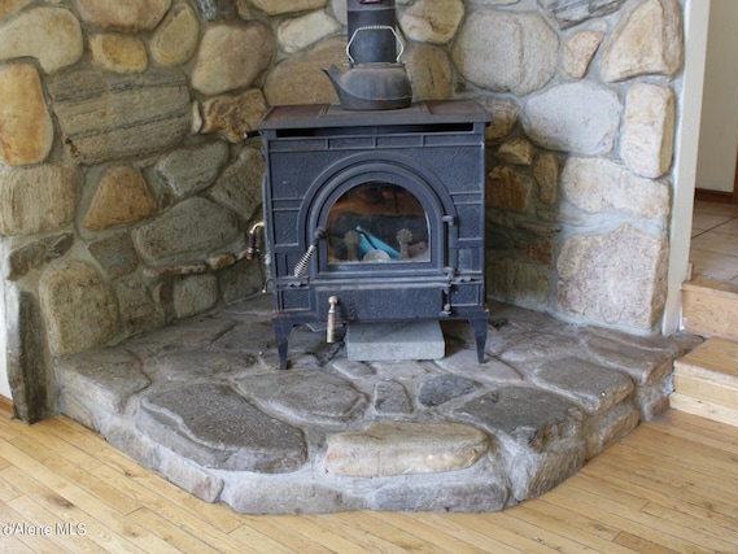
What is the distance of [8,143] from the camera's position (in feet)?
7.49

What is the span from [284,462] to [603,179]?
129 centimetres

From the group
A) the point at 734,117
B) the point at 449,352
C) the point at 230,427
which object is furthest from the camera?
the point at 734,117

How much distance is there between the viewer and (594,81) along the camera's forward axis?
8.27 ft

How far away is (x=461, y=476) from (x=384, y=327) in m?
0.64

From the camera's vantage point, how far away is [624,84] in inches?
97.1

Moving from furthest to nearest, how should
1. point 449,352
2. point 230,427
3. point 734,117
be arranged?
point 734,117 > point 449,352 > point 230,427

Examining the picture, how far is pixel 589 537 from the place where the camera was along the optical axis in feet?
6.33

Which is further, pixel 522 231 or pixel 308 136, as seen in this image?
pixel 522 231

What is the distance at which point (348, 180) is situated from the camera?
2291 millimetres

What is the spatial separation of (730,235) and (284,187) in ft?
5.85

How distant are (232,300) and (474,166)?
109cm

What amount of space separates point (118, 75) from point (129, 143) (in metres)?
0.20

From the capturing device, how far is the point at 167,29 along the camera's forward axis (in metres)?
2.58

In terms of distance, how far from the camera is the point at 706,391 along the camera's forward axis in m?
2.43

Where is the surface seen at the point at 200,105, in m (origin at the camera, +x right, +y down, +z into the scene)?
(-0.54, -0.55, 2.72)

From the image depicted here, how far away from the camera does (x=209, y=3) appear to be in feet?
8.62

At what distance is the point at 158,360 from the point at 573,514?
49.7 inches

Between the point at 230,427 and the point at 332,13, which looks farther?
the point at 332,13

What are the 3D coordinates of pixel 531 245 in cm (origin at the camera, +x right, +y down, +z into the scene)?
(53, -10, 279)

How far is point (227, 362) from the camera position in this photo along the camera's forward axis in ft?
8.13

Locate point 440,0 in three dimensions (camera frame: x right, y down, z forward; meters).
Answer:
(0.23, -0.90, 2.77)

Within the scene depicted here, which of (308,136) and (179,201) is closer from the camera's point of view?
(308,136)
